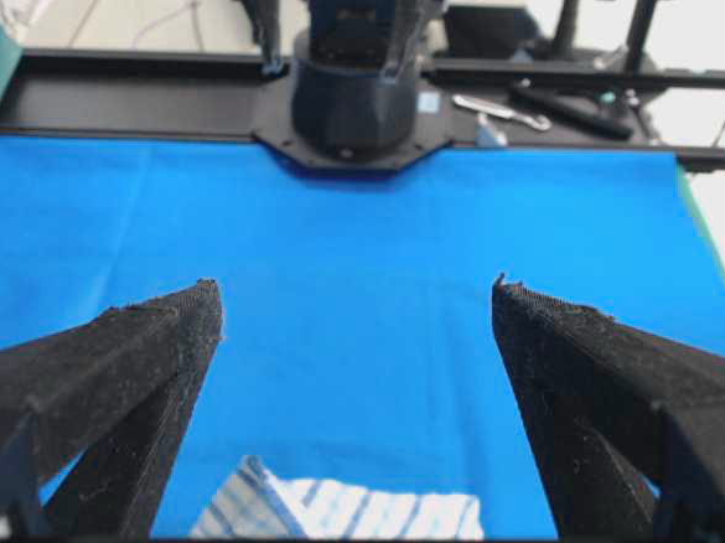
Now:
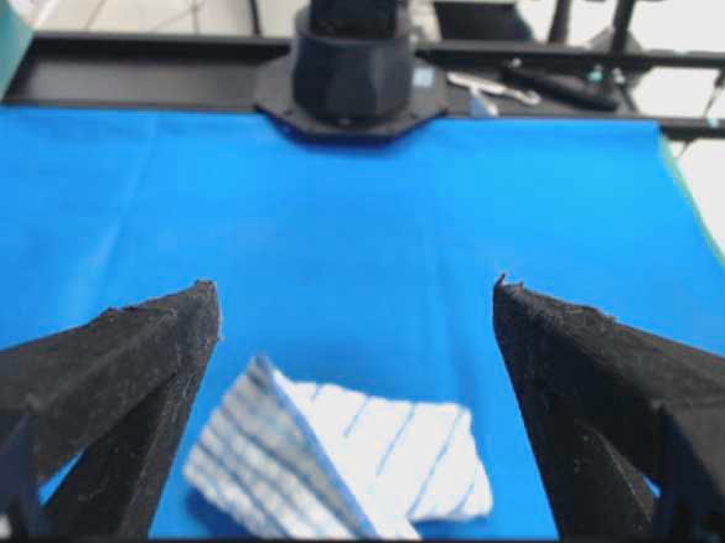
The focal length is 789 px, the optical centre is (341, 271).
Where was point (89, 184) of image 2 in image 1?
[78, 224]
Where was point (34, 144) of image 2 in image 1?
[20, 178]
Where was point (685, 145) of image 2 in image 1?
[703, 177]
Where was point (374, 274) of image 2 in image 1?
[377, 329]
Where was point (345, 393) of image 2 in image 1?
[344, 490]
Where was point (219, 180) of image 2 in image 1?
[214, 219]
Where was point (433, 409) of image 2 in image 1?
[441, 500]
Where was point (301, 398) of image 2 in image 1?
[296, 502]
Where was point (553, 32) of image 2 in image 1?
[561, 27]
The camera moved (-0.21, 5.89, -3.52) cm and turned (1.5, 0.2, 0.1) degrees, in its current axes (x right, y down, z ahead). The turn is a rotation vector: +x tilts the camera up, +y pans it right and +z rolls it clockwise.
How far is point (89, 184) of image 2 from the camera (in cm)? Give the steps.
Match in image 1: (78, 224)
Lens distortion: small
Without the rotation = (78, 224) rotated by (-1.5, -0.2, -0.1) degrees = (75, 245)
Disparity in y = 245 - 184 = 61 px
Pixels from centre = 245 - 271 = -26 px
Depth = (focal length * move down - pixels from centre * move ahead) / disparity = (789 * 5.89 - (-26) * (-3.52)) / 61 = (4647.21 - 91.52) / 61 = 4555.69 / 61 = 74.7 cm
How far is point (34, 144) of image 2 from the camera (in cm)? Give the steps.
Match in image 1: (20, 178)
Lens distortion: small
Without the rotation = (20, 178) rotated by (-1.5, -0.2, -0.1) degrees = (18, 199)
Disparity in y = 199 - 144 = 55 px
Pixels from centre = 199 - 271 = -72 px
Depth = (focal length * move down - pixels from centre * move ahead) / disparity = (789 * 5.89 - (-72) * (-3.52)) / 55 = (4647.21 - 253.44) / 55 = 4393.77 / 55 = 79.9 cm
